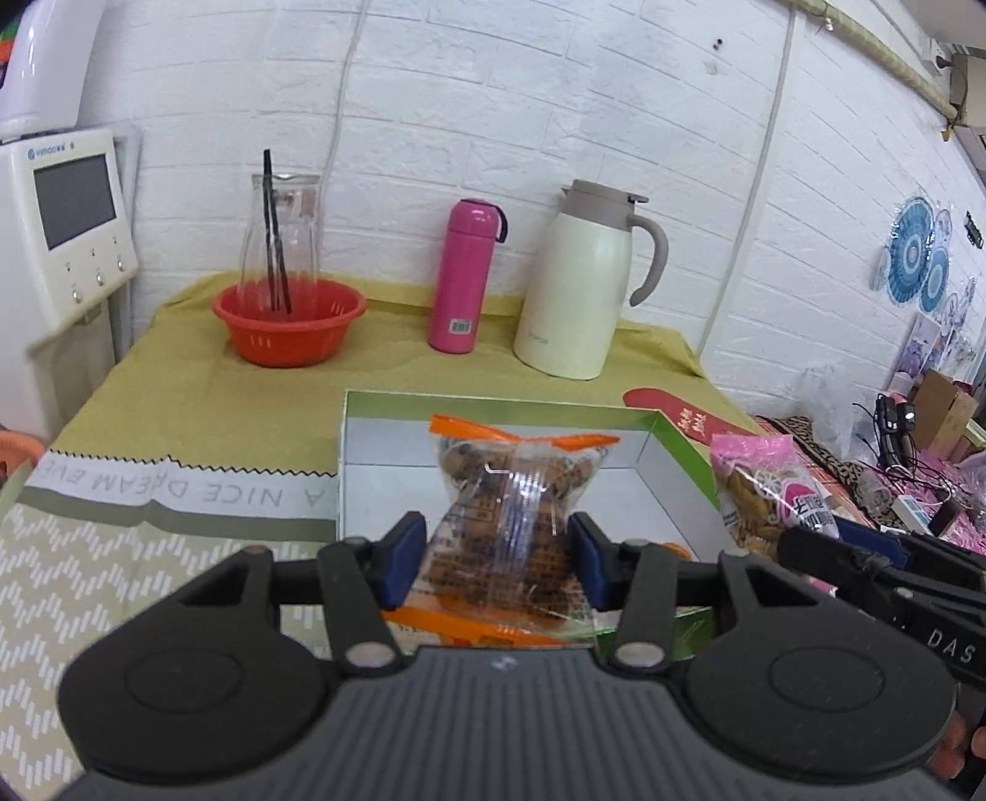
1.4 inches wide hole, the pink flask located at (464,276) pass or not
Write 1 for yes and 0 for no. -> 0
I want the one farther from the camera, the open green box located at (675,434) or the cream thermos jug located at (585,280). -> the cream thermos jug
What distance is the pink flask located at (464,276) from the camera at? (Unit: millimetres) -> 556 millimetres
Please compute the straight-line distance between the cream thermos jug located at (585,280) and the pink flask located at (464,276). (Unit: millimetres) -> 152 millimetres
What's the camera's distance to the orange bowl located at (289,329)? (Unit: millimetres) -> 415 millimetres
